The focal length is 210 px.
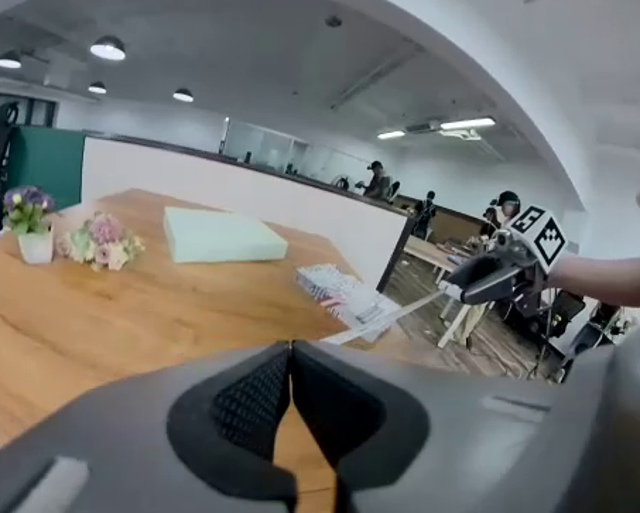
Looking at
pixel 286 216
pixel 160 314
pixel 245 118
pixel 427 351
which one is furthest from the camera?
pixel 245 118

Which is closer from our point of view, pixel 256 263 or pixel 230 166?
pixel 256 263

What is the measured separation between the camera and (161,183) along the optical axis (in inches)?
31.38

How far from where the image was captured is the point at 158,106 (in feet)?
13.163

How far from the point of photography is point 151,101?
3.843 m

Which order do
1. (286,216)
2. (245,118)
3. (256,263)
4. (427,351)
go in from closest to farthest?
(256,263), (286,216), (427,351), (245,118)

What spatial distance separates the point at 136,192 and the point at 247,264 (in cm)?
71.5

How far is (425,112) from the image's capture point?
13.174 ft

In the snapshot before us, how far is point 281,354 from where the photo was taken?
0.320 ft

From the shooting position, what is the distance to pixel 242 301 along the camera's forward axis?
1.299 ft

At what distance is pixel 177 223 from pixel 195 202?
1.661 feet

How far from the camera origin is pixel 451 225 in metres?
4.893

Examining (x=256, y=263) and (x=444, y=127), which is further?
(x=444, y=127)

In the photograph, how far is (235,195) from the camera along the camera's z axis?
0.918m

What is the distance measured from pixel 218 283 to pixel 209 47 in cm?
535.4

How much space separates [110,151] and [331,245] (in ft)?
3.885

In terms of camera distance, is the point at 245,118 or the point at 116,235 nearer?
the point at 116,235

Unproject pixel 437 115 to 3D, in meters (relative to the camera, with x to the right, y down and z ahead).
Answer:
(2.717, -3.069, 3.944)

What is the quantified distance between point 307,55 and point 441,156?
4072 mm

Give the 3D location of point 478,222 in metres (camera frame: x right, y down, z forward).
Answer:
(3.616, -0.699, 4.328)

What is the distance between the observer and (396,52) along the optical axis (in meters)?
2.513

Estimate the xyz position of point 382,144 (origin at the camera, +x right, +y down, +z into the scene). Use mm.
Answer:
(1906, -3253, 5757)

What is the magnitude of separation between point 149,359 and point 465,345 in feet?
9.411
